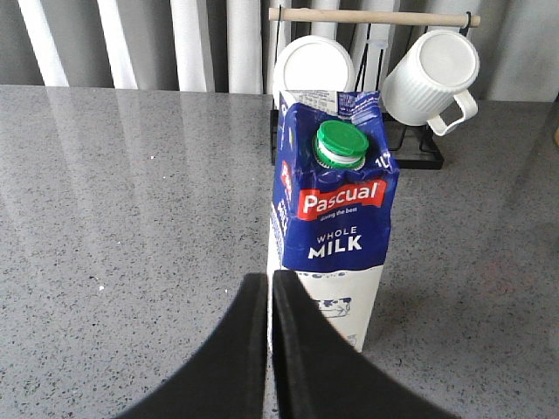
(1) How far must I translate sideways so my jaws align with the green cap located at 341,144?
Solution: Centering the tool tip on the green cap located at 341,144 calls for a sideways translation of 36 millimeters right.
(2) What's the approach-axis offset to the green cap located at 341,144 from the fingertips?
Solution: The remaining forward travel before the fingers are even with the green cap located at 341,144 is 133 millimeters.
